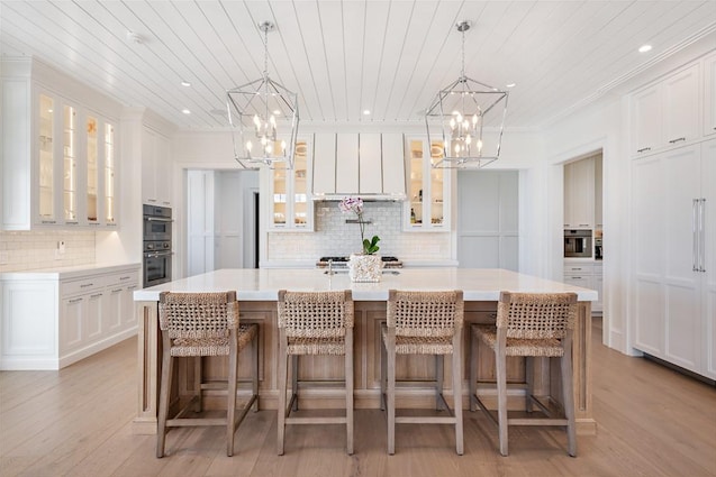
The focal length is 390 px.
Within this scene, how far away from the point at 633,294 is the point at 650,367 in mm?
726

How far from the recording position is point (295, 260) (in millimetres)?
5708

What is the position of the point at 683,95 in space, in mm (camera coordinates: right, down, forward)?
(2890, -1266, 3416)

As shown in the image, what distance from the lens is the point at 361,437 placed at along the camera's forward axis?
2406mm

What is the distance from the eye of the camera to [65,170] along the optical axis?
399 centimetres

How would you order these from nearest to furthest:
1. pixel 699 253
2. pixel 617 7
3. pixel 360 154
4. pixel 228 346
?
pixel 228 346
pixel 617 7
pixel 699 253
pixel 360 154

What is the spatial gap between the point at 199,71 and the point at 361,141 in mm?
2294

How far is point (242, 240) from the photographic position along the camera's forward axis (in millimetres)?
7855

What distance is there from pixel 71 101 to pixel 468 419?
15.8 ft

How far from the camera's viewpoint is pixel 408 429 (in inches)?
99.3

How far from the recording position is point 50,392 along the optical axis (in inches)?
122

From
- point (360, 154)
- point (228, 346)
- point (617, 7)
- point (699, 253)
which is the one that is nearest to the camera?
point (228, 346)

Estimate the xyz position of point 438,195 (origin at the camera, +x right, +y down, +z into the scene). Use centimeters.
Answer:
(118, -62, 562)

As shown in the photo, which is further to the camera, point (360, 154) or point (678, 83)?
point (360, 154)

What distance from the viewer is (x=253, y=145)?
580 cm

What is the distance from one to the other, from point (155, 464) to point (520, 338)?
217cm

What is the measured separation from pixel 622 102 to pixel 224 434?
16.0 feet

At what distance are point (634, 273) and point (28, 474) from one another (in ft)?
16.6

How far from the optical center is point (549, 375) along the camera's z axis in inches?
107

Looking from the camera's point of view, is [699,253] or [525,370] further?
[699,253]

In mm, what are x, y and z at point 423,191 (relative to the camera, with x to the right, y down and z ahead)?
(945, -685, 5592)

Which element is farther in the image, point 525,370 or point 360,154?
point 360,154

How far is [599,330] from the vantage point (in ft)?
16.6
